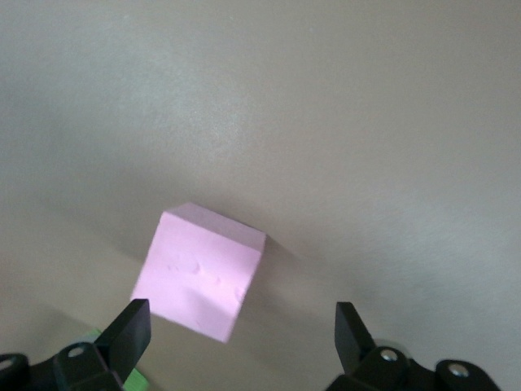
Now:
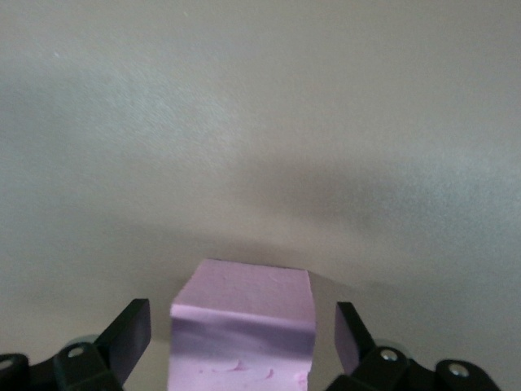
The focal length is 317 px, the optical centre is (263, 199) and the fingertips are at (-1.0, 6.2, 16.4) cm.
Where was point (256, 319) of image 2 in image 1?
[220, 238]
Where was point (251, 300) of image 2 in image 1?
[218, 229]
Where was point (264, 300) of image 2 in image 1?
[228, 232]
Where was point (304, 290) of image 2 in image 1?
[258, 238]
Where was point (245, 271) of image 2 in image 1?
[219, 218]
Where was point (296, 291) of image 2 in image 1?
[253, 237]
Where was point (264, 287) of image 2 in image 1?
[231, 227]
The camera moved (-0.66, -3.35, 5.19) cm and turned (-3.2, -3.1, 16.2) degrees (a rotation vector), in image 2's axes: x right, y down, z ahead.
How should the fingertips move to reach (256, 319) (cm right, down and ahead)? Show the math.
Match in image 1: (220, 238)
Lens distortion: small
Without the rotation = (220, 238) rotated by (3.2, 3.1, -16.2) degrees = (247, 228)
Shift in y = 228 - 319 = -91 px
Pixels from centre = 228 - 199 = 29 px
Depth = (focal length * move down - pixels from centre * move ahead) / shift = (317 * (-3.35) - 29 * 5.19) / (-91) = (-1061.95 - 150.51) / (-91) = -1212.46 / (-91) = 13.3 cm
Right of the camera = (x - centre x) * depth / focal length = (256 - 263) * 13.3 / 317 = -0.3 cm
Down from the camera = (y - centre y) * depth / focal length = (319 - 199) * 13.3 / 317 = 5.0 cm
From the fingertips = (right, down, depth) - fingertips = (-0.3, 5.0, 13.3) - (-1.0, 6.2, 16.4) = (0.7, -1.2, -3.1) cm
If I closed now, would that point be between the fingertips? maybe
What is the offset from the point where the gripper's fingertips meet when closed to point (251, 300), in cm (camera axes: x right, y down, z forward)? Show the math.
Match in image 1: (218, 229)
Lens distortion: small
Without the rotation = (218, 229) rotated by (3.2, 3.1, -16.2) degrees = (243, 220)
Shift in y = 220 - 300 = -80 px
Pixels from centre = 220 - 199 = 21 px
Depth = (focal length * move down - pixels from centre * move ahead) / shift = (317 * (-3.35) - 21 * 5.19) / (-80) = (-1061.95 - 108.99) / (-80) = -1170.94 / (-80) = 14.6 cm
Right of the camera = (x - centre x) * depth / focal length = (251 - 263) * 14.6 / 317 = -0.6 cm
Down from the camera = (y - centre y) * depth / focal length = (300 - 199) * 14.6 / 317 = 4.7 cm
From the fingertips = (right, down, depth) - fingertips = (-0.6, 4.7, 14.6) - (-1.0, 6.2, 16.4) = (0.4, -1.5, -1.8) cm
If I closed now, would that point be between the fingertips? maybe
